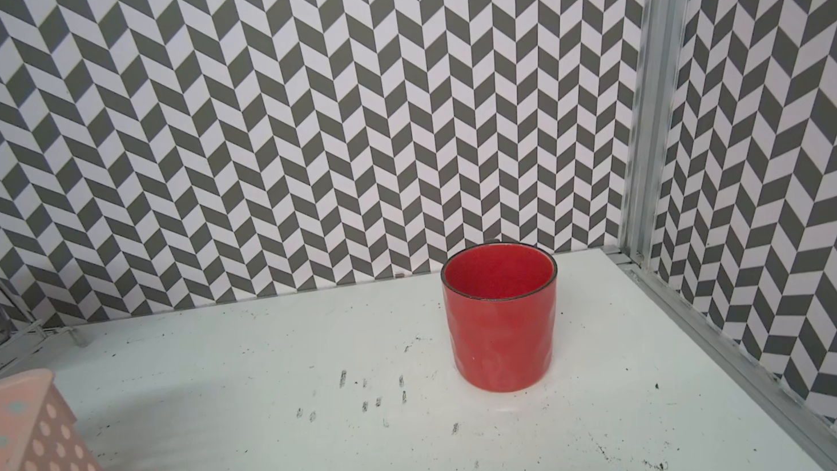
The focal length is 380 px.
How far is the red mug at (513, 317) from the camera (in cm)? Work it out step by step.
Physical size ~ 8.1 cm
Edge pixels: (446, 317), (555, 317)
Size in the image = 555 - 446 = 109 px
Depth = focal length * physical size / size in the image = 380 * 8.1 / 109 = 28.2 cm
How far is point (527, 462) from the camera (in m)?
0.253
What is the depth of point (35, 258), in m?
0.425
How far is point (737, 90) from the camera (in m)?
0.343
